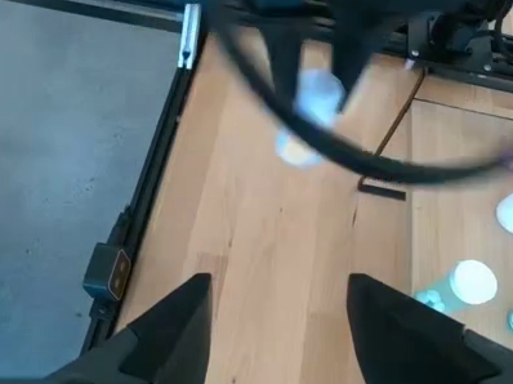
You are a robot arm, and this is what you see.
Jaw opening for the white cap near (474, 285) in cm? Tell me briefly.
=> That'd be about 2.8cm.
